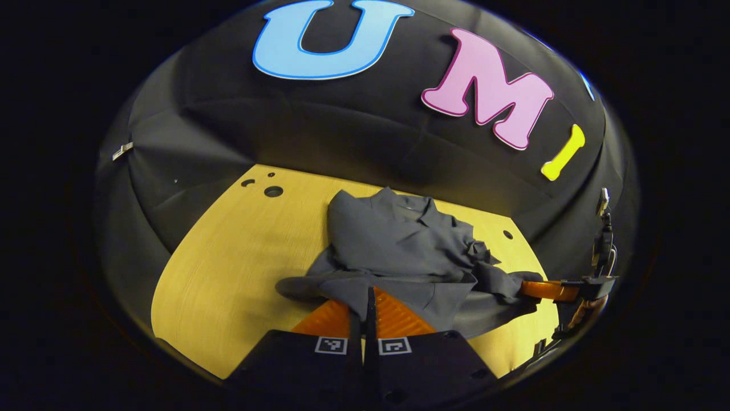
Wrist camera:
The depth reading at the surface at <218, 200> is 39cm.
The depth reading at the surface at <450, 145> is 41cm.
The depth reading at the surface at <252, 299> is 23cm.
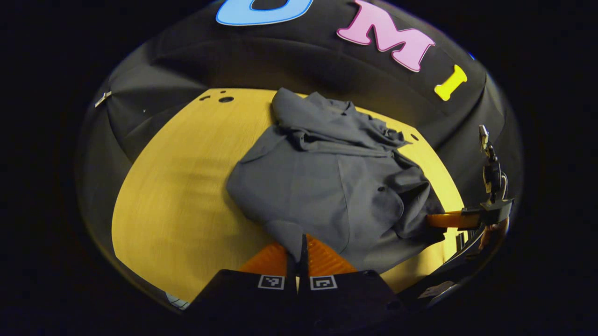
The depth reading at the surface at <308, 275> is 7cm.
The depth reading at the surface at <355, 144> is 34cm.
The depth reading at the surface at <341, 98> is 54cm.
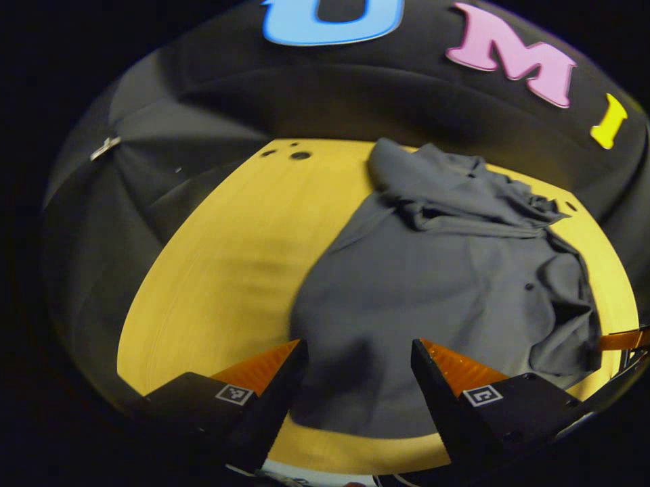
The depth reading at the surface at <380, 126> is 47cm.
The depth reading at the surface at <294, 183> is 41cm.
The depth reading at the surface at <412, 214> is 28cm.
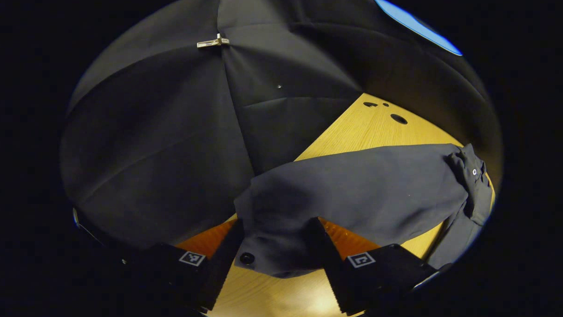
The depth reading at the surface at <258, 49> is 34cm.
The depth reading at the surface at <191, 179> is 45cm.
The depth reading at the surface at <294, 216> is 15cm.
